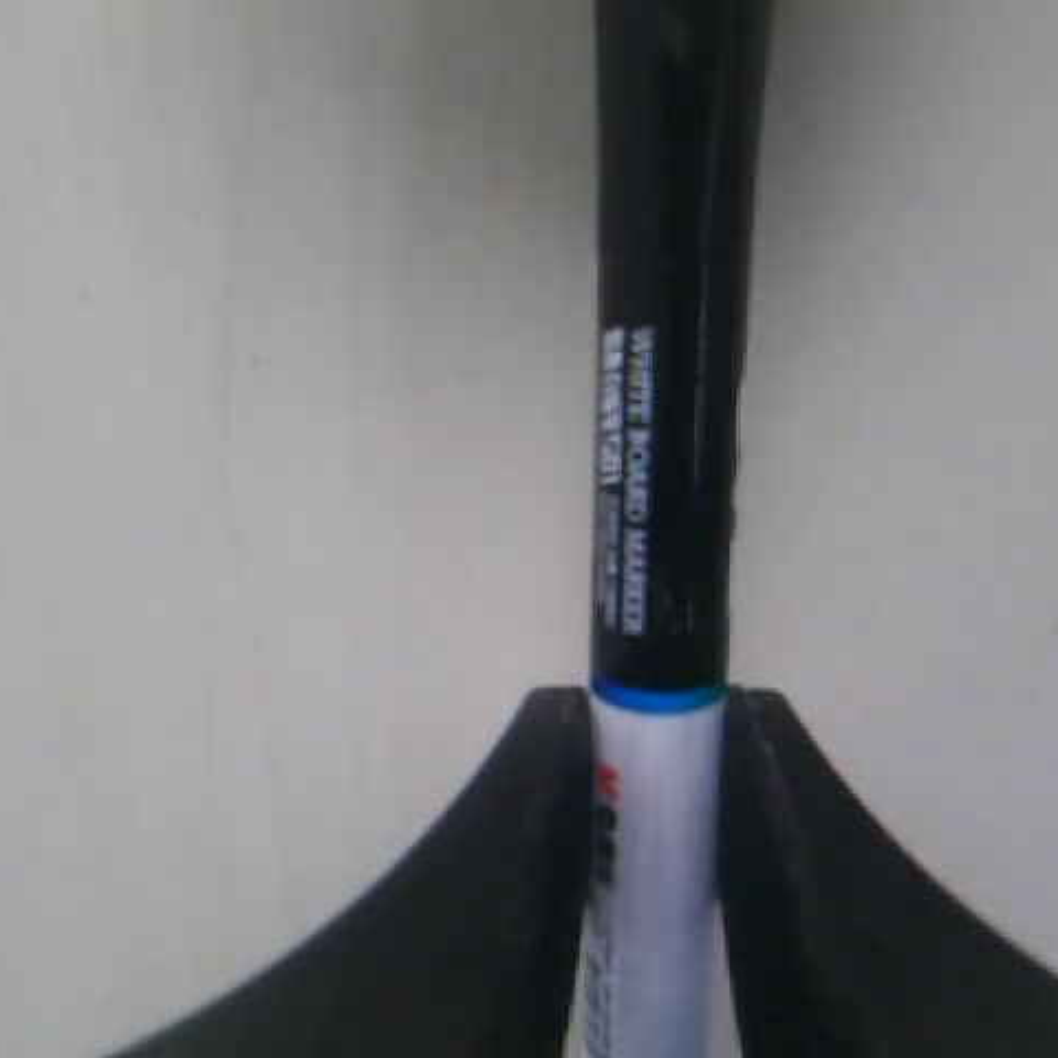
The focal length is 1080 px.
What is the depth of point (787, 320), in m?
0.12
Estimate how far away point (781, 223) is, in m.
0.12
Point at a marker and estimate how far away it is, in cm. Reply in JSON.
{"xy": [682, 65], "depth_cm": 9.0}
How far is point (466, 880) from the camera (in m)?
0.08
